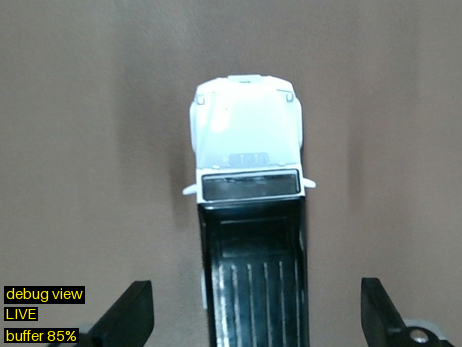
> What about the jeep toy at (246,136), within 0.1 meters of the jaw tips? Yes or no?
yes
